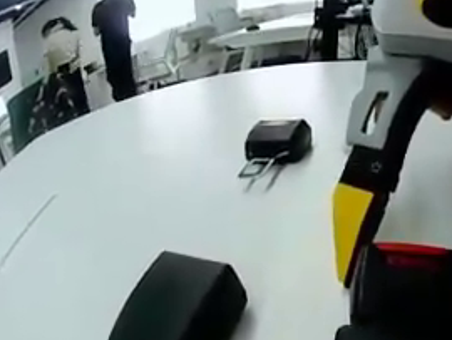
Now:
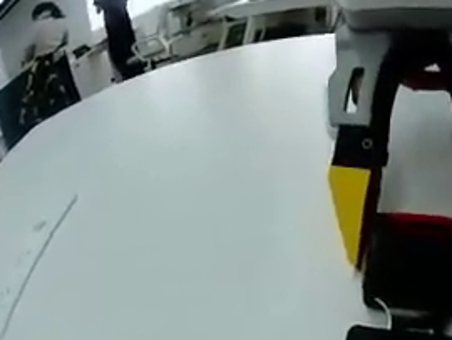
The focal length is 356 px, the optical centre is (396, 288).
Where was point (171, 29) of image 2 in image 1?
[179, 53]
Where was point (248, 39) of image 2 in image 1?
[245, 68]
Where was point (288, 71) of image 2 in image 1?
[238, 92]
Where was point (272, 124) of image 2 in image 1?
[203, 132]
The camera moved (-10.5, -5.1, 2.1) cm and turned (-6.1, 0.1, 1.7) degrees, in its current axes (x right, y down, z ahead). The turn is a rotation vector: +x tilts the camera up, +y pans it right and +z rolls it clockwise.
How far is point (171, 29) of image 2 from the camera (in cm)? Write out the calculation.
Match in image 1: (179, 53)
Lens distortion: too large to triangulate
Depth by eye ≈ 244.8 cm
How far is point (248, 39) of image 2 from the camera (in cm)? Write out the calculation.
Match in image 1: (245, 68)
Lens distortion: too large to triangulate
Depth by eye ≈ 149.6 cm
